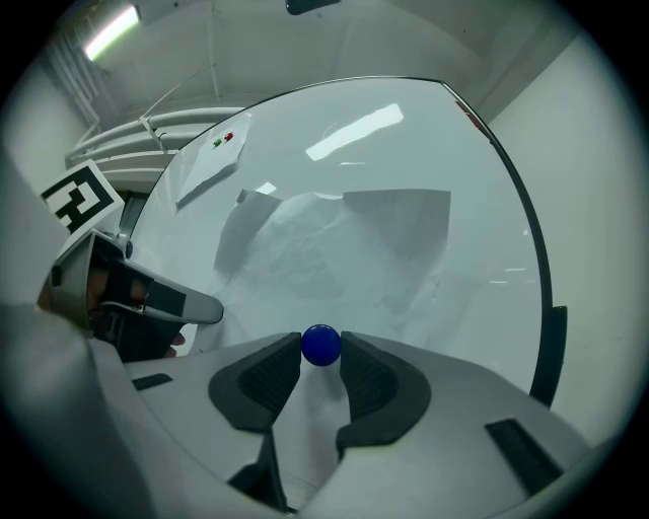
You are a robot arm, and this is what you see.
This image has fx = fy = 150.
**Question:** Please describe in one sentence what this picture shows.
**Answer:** A wide-angle view shows a gripper with dark fingertips holding a round blue object in front of a glossy whiteboard with sheets of paper on it, while another gripper-like device is visible at the left.

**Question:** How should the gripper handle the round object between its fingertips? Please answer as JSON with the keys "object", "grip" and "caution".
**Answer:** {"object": "round blue object", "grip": "hold it centred between both fingertips with steady, moderate pressure", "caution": "avoid opening the fingers before it is securely placed, as it could slip or fall"}

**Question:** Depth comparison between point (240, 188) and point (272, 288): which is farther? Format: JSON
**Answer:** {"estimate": "point (240, 188)"}

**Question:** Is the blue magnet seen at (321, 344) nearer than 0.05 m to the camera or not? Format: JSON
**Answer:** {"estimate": false}

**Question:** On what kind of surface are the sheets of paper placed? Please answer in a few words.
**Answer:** A glossy whiteboard

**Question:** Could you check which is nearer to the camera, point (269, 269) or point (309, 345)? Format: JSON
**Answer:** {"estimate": "point (309, 345)"}

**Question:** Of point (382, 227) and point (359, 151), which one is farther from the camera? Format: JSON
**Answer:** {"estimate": "point (359, 151)"}

